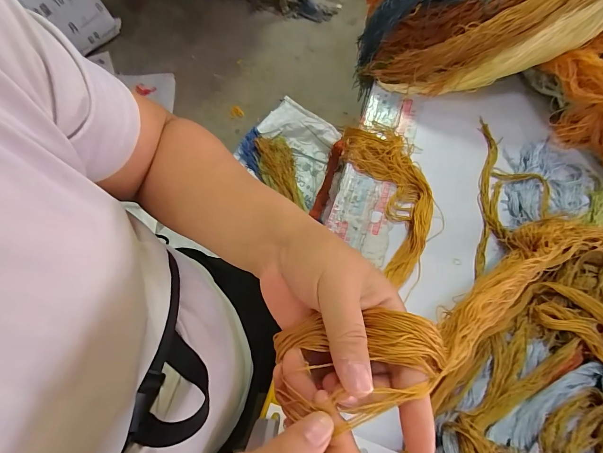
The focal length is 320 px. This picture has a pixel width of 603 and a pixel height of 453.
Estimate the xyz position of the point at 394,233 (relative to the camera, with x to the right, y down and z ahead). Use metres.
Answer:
(0.121, 0.009, 0.411)

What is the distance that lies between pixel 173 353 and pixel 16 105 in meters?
0.234

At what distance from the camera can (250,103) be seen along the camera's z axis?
129.1cm

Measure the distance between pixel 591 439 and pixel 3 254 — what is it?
47.5 cm

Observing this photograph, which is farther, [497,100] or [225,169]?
[497,100]

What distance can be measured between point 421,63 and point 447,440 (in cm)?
46.9

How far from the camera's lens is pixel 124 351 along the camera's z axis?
221 millimetres

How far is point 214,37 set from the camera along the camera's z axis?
4.541ft

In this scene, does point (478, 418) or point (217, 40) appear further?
point (217, 40)

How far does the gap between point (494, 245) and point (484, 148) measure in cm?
15.0

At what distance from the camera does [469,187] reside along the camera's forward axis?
43.2 cm

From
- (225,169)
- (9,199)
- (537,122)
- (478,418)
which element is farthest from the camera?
(537,122)

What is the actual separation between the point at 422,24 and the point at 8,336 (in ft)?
1.832

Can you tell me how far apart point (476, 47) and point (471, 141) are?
124mm

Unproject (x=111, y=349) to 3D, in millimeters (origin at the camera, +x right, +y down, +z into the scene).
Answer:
(-127, 82, 211)

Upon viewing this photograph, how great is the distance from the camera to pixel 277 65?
1.327 metres

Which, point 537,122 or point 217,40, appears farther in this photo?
point 217,40

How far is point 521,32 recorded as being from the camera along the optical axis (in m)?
0.406

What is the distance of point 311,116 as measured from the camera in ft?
3.979

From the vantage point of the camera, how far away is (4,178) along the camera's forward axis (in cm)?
15.5

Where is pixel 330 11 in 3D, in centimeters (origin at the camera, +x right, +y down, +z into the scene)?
(12.8, -94.3, 138.4)

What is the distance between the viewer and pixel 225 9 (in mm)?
1458

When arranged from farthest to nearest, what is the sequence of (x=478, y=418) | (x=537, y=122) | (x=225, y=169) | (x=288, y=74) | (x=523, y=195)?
(x=288, y=74) → (x=537, y=122) → (x=523, y=195) → (x=478, y=418) → (x=225, y=169)
